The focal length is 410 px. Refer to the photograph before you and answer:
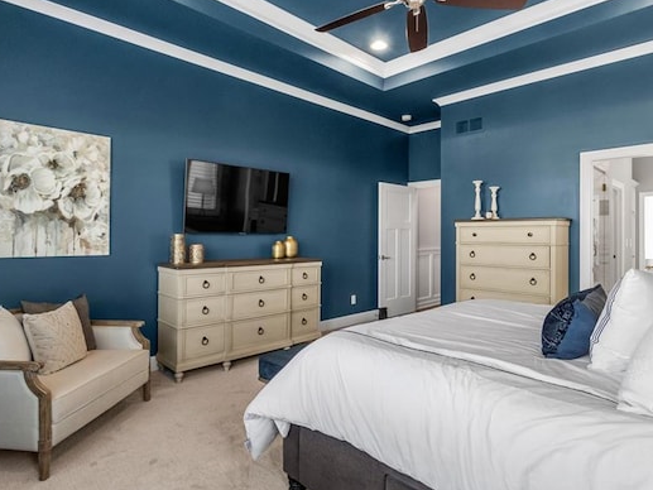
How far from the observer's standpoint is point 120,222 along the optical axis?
138 inches

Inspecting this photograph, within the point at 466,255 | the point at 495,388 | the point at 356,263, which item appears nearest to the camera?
the point at 495,388

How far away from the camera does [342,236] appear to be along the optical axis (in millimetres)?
5514

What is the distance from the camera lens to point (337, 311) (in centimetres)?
546

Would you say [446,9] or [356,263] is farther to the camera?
[356,263]

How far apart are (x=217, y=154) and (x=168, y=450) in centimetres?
280

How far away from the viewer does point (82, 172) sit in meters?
3.28

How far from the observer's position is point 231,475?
213cm

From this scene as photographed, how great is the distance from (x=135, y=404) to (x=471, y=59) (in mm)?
4226

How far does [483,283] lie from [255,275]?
2.41 meters

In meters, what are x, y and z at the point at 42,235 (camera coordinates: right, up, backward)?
(-2.16, 0.07, -3.10)

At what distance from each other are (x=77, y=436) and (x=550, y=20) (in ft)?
15.5

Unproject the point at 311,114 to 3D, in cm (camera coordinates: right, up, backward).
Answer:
(-19, 163, -506)

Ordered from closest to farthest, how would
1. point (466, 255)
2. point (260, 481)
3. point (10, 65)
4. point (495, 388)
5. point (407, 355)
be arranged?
1. point (495, 388)
2. point (407, 355)
3. point (260, 481)
4. point (10, 65)
5. point (466, 255)

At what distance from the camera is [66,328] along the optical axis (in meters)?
2.59

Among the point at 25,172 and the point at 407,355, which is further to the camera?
the point at 25,172

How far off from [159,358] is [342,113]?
146 inches

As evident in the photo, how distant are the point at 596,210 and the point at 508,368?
3.91m

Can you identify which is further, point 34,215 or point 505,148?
point 505,148

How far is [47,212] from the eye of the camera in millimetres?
3115

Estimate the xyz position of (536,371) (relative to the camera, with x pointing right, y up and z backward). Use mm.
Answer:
(732, -442, -1410)

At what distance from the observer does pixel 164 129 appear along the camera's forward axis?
3787 mm

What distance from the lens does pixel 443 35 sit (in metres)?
3.94
